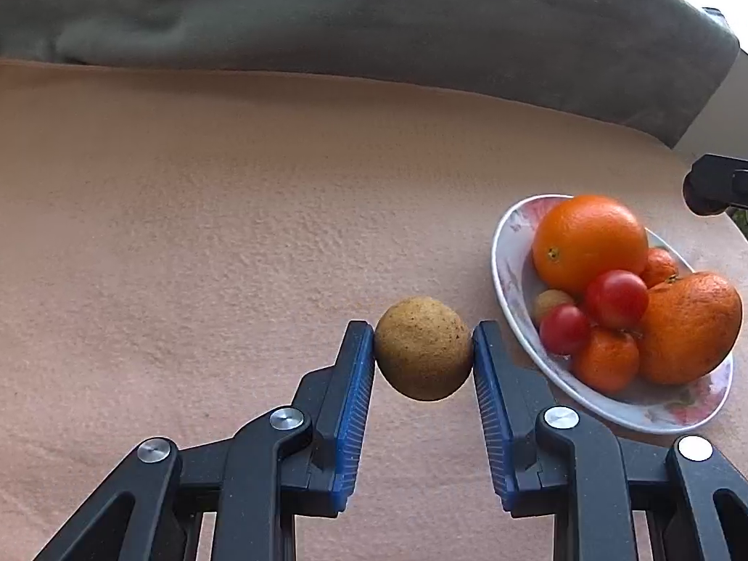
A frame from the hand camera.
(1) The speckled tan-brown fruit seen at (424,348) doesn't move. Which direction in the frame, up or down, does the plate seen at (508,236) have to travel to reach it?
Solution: Down.
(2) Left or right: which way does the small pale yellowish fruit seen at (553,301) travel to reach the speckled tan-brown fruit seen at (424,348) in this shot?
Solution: Left.
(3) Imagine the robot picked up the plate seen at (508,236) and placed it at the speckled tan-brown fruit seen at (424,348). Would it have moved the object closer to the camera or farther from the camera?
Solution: Closer.
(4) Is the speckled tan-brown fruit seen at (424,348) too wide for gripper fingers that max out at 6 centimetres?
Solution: No.
